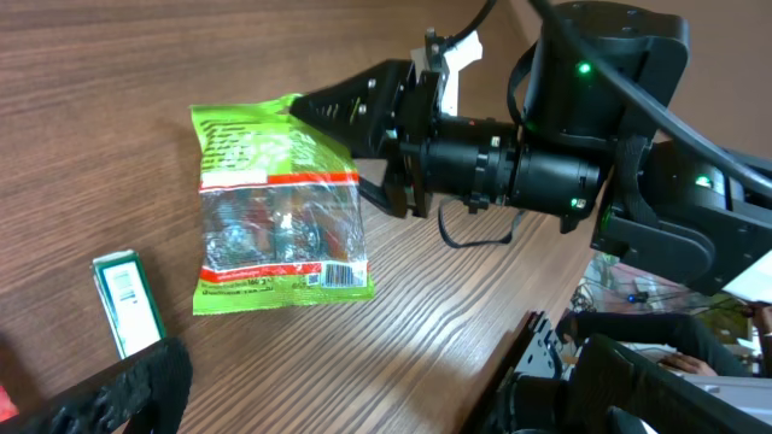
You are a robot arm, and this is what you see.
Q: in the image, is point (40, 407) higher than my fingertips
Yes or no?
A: no
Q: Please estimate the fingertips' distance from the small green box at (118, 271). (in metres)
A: 0.219
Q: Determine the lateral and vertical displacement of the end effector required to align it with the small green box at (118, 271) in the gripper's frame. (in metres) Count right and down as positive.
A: -0.165, 0.063
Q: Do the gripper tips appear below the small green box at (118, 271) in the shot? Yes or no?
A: yes
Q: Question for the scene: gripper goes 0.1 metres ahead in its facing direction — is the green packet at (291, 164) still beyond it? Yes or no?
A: yes
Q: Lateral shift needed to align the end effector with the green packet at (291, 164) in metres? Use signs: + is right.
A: -0.067
